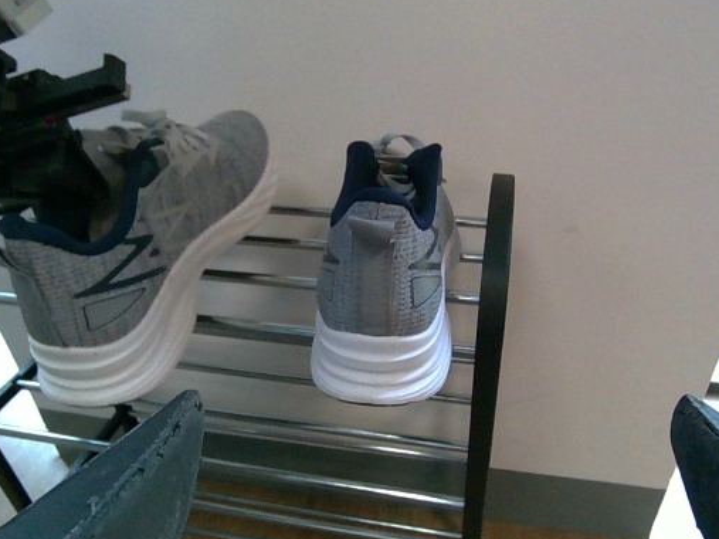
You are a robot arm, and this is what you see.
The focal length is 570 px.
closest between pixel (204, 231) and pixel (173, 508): Pixel (173, 508)
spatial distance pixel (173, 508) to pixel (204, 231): 283 mm
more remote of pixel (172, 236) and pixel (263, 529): Pixel (263, 529)
